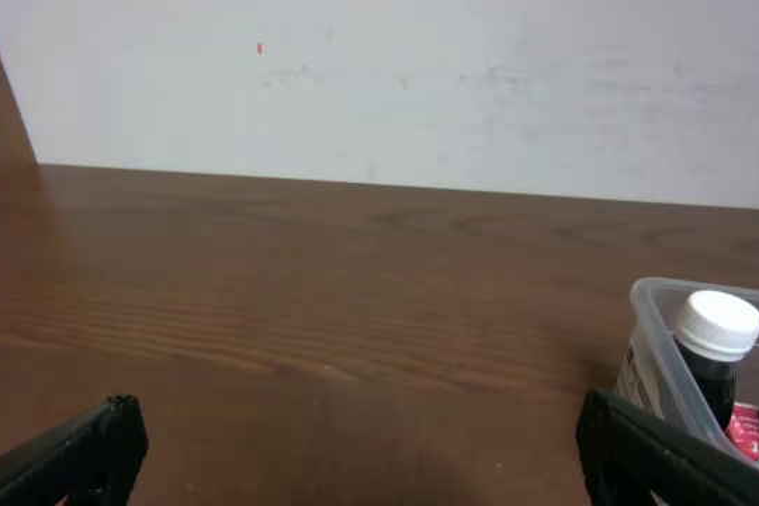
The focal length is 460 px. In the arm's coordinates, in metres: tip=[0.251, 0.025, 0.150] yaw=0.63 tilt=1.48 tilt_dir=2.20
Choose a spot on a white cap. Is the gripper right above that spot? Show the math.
White cap: pixel (717, 322)
Where the gripper would land: below the image
Gap right in the image ≈ 0.176 m
Gap up in the image ≈ 0.103 m
Image right, in the arm's axes = (cos(yaw), sin(yaw)) = (cos(0.63), sin(0.63)) = (0.808, 0.589)
Image up, in the arm's axes = (-sin(yaw), cos(yaw)) = (-0.589, 0.808)
Move = gap right × image right + gap up × image up = 0.176 × (0.808, 0.589) + 0.103 × (-0.589, 0.808) = (0.082, 0.187) m
Target = tip + move = (0.251, 0.025) + (0.082, 0.187) = (0.333, 0.212) m
Distance to move = √(0.082² + 0.187²) = 0.204 m
Lined up (within 0.02 m)? 0.204 ≥ 0.02, so no
